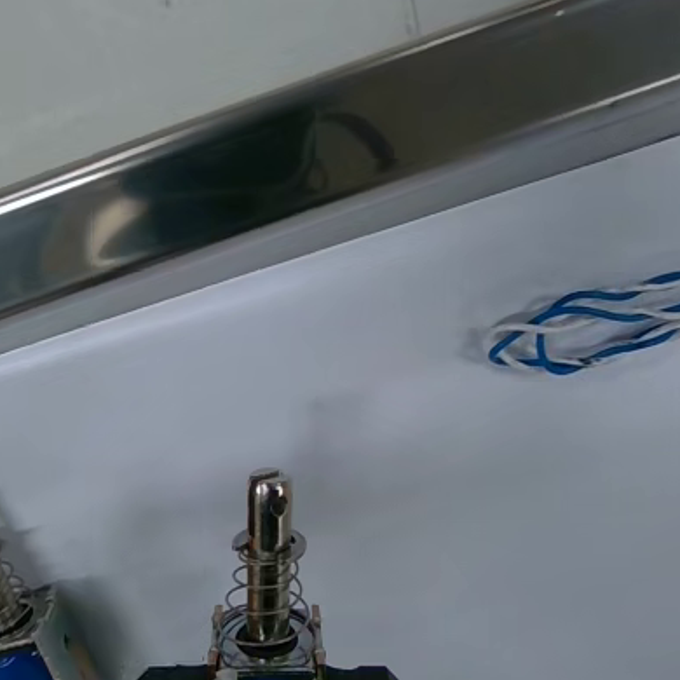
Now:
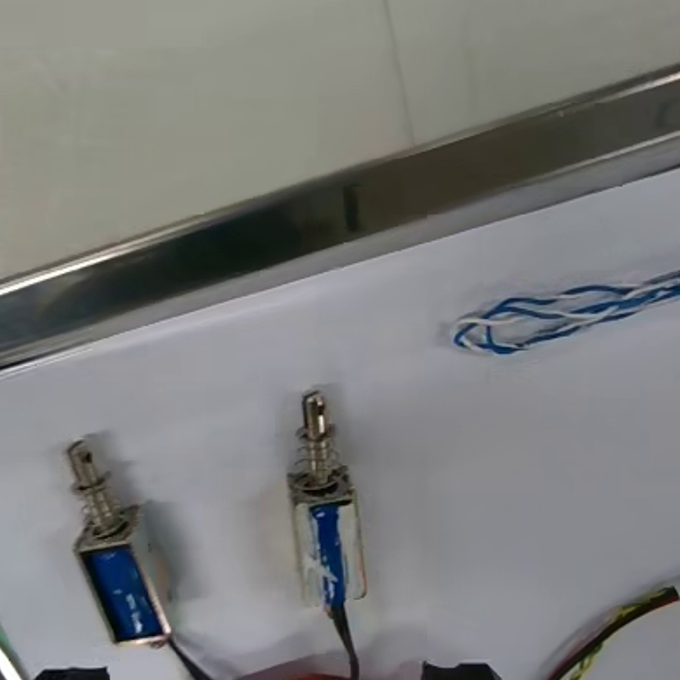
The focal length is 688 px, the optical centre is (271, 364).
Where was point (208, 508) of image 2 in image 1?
[148, 586]
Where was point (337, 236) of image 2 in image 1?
[299, 197]
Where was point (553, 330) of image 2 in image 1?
[636, 336]
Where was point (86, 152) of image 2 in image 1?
out of view
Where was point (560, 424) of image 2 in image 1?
[640, 467]
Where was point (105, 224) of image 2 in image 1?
out of view
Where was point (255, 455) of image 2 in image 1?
[210, 517]
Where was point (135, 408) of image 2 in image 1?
[35, 456]
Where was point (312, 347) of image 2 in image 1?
[285, 367]
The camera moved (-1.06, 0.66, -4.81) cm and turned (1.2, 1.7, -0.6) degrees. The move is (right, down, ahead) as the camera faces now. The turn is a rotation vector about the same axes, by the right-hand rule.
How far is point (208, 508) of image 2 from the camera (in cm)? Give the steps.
Same point in image 1: (148, 586)
Lens distortion: small
With the camera's turn undone = (148, 586) rotated by (-1.2, -1.7, 0.6) degrees = (123, 602)
Shift in y = 602 - 508 = 94 px
Pixels from centre = 602 - 364 = 238 px
Depth = (focal length × move down - pixels from centre × move ahead) / shift = (688 × 0.66 - 238 × (-4.81)) / 94 = (454.08 - (-1144.78)) / 94 = 1598.86 / 94 = 17.0 cm
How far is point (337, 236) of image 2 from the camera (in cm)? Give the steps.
Same point in image 1: (299, 197)
Lens distortion: small
With the camera's turn undone = (299, 197) rotated by (-1.2, -1.7, 0.6) degrees = (280, 213)
Shift in x = 280 - 337 = -57 px
Pixels from centre = 280 - 271 = 9 px
Depth = (focal length × move right - pixels from centre × move ahead) / shift = (688 × (-1.06) - 9 × (-4.81)) / (-57) = (-729.28 - (-43.29)) / (-57) = -685.99 / (-57) = 12.0 cm
